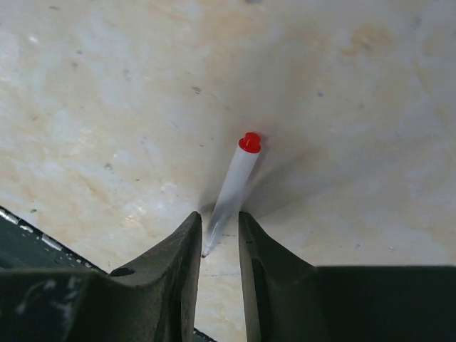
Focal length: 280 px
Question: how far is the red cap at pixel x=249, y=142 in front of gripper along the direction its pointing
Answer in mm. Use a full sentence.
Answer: The forward offset of the red cap at pixel x=249, y=142 from the gripper's fingertips along the approach axis is 5 mm.

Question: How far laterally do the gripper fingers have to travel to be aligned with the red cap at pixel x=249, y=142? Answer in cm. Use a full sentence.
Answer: Centering the tool tip on the red cap at pixel x=249, y=142 calls for a sideways translation of 1.3 cm to the right.

